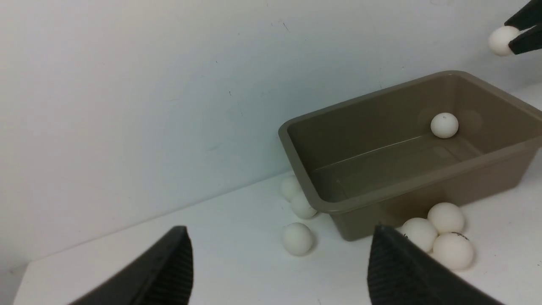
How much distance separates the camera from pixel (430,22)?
59.4 cm
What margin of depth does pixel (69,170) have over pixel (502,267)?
13.2 cm
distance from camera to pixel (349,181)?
60.6 cm
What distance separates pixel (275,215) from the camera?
59.7 cm
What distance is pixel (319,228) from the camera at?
54.9 cm
